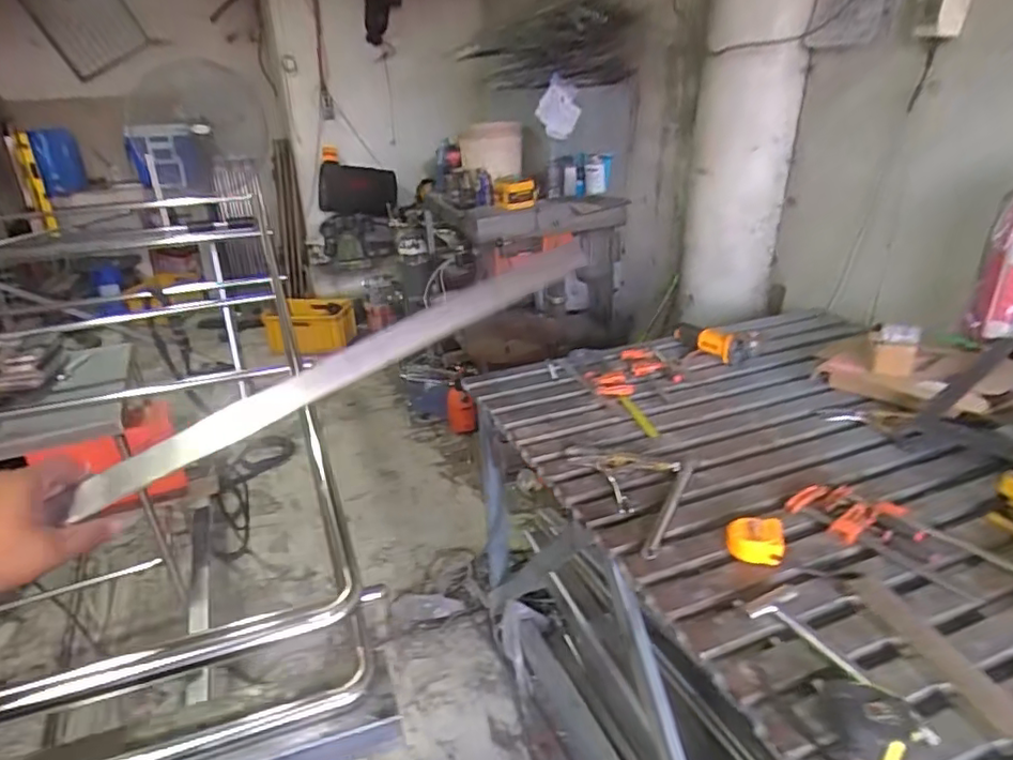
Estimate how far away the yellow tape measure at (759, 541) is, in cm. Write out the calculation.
Edges: (725, 541), (786, 542)
Real size ≈ 9.7 cm
Size in the image = √((786 - 725)² + (542 - 541)²) = 61 px
Focal length ≈ 630 px
Distance from the camera = focal length × real size / size in the image = 630 × 9.7 / 61 = 100.2 cm
